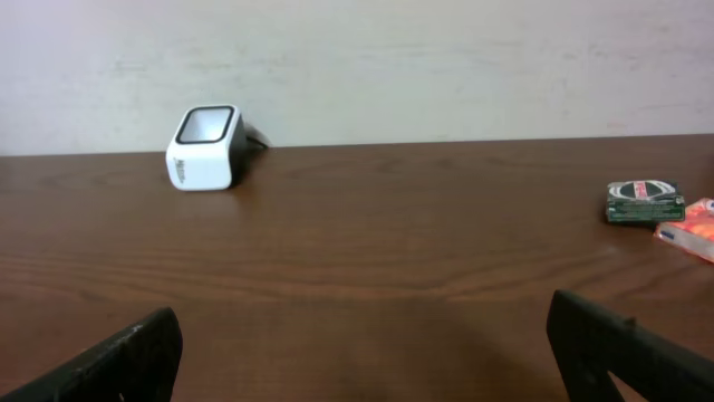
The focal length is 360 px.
the green packet seen at (643, 200) horizontal side vs hand: Right.
forward distance from the fingertips along the approach axis to the green packet seen at (643, 200): 10 inches.
